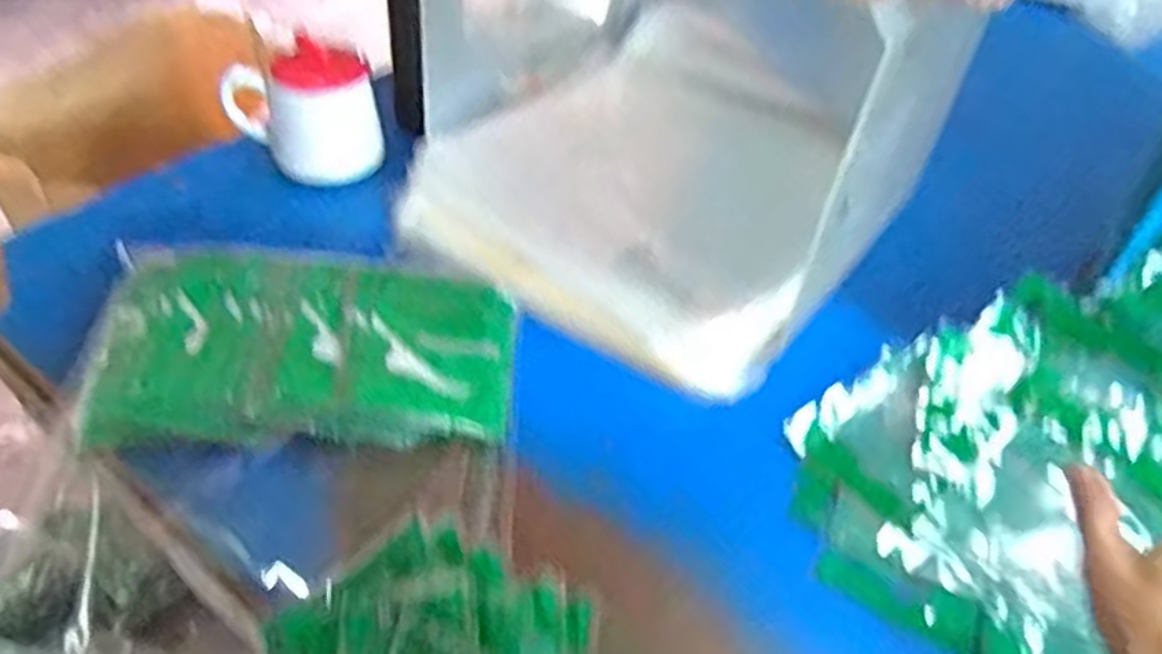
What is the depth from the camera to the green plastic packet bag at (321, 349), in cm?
61.4
